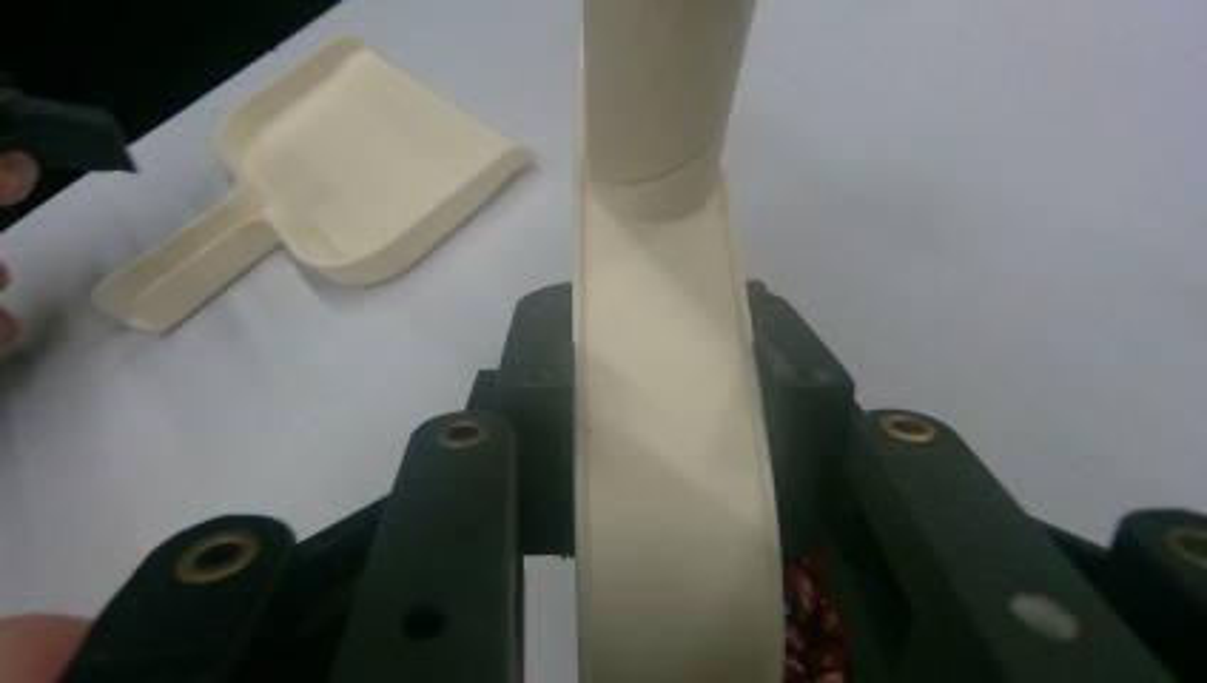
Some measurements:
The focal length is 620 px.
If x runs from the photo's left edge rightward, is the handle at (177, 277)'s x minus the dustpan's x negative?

yes

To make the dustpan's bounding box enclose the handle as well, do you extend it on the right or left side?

left

